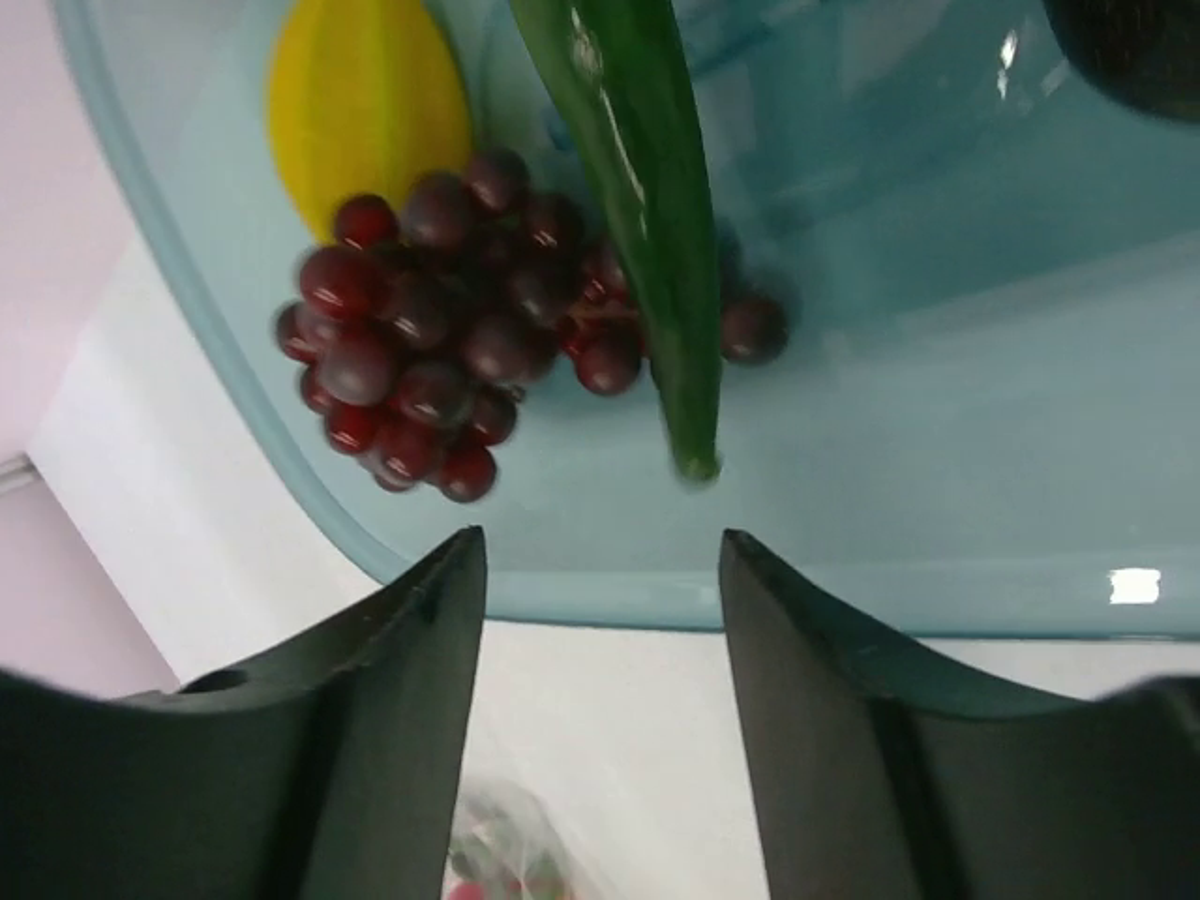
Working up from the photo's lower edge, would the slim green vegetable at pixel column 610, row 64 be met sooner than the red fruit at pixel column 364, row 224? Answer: no
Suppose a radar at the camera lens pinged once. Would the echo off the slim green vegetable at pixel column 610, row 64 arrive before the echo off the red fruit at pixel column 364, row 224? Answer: yes
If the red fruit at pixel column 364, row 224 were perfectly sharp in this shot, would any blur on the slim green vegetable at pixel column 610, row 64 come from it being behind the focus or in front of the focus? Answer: in front of the focus
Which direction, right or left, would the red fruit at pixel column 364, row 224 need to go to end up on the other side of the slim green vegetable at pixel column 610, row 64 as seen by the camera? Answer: right
